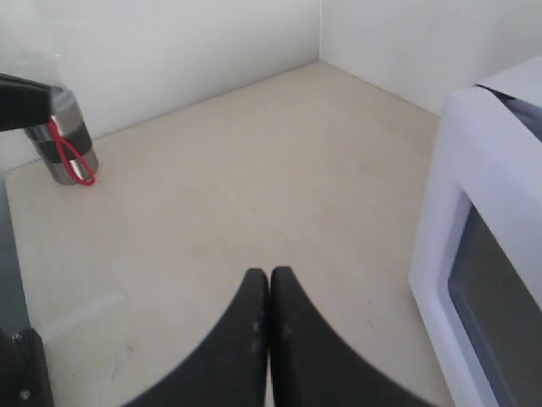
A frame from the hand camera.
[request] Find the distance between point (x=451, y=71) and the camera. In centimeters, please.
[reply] Point (x=451, y=71) sits about 70.1 cm away.
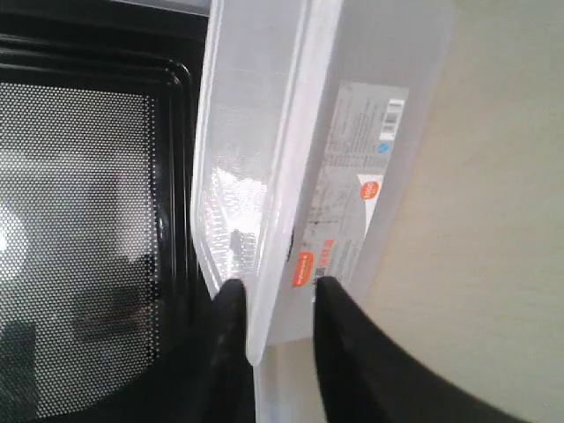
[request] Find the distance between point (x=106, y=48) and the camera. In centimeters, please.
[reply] Point (x=106, y=48) sits about 30.8 cm away.
